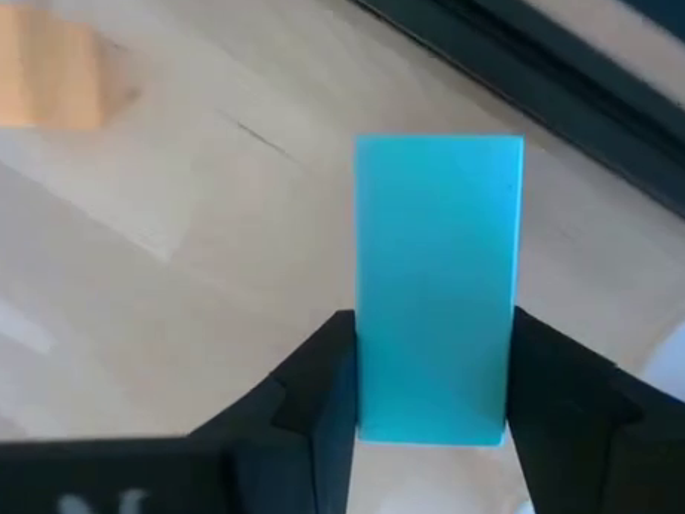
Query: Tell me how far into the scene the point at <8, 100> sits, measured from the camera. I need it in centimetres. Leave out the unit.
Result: 13.2
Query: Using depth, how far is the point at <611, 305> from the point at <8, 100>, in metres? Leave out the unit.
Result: 0.183
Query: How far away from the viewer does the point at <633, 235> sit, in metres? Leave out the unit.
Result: 0.139
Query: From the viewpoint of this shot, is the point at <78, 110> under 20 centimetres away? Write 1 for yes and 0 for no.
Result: 1
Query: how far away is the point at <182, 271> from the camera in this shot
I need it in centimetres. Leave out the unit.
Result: 17.0
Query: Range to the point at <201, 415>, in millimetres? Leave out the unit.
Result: 184
